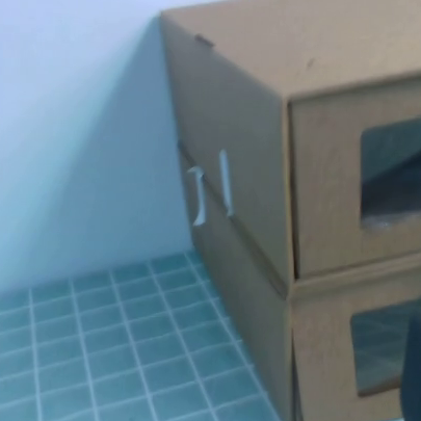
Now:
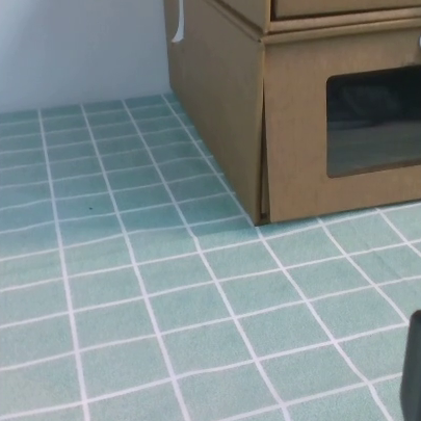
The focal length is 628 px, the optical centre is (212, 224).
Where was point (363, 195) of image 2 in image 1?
[393, 403]
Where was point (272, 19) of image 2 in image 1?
[296, 279]
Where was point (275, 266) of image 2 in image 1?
out of view
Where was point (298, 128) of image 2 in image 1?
[327, 359]
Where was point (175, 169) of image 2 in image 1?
[207, 361]
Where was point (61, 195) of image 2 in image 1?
[103, 402]
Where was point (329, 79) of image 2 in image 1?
[352, 316]
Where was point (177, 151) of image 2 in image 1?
[207, 333]
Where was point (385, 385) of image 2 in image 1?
out of view
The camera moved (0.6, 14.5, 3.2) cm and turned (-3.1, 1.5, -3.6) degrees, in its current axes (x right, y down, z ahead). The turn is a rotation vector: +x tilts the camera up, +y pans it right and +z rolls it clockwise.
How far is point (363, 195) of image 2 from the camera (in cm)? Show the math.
Same point in image 1: (393, 403)
Lens distortion: small
Without the rotation = (393, 403) rotated by (3.1, -1.5, 3.6) degrees = (363, 376)
Shift in y = 376 - 195 = 181 px
Pixels from centre = 376 - 224 = 152 px
Depth = (focal length × move down - pixels from centre × move ahead) / shift = (628 × 14.5 - 152 × 3.2) / 181 = (9106 - 486.4) / 181 = 8619.6 / 181 = 47.6 cm
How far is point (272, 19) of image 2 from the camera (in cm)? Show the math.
Same point in image 1: (296, 279)
Lens distortion: small
Without the rotation = (296, 279) rotated by (3.1, -1.5, 3.6) degrees = (277, 249)
Shift in y = 249 - 19 = 230 px
Pixels from centre = 249 - 224 = 25 px
Depth = (focal length × move down - pixels from centre × move ahead) / shift = (628 × 14.5 - 25 × 3.2) / 230 = (9106 - 80) / 230 = 9026 / 230 = 39.2 cm
